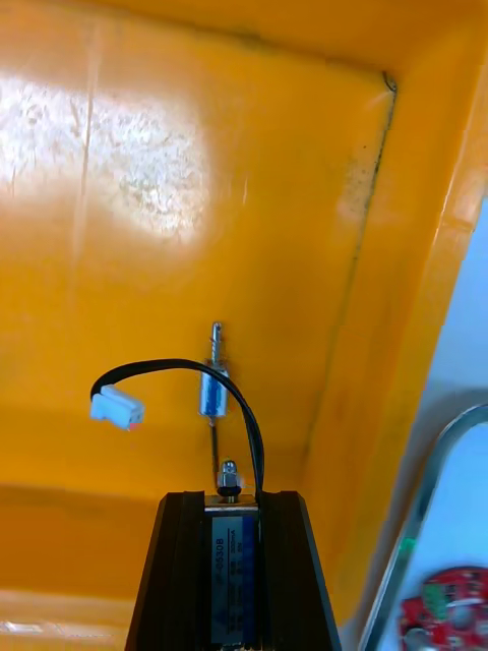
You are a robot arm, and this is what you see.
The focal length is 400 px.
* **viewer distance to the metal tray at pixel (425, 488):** 23.3cm
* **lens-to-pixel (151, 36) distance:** 19.3cm
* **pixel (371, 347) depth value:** 19.4cm
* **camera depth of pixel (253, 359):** 23.5cm
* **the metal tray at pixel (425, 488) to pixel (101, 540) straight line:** 18.9cm
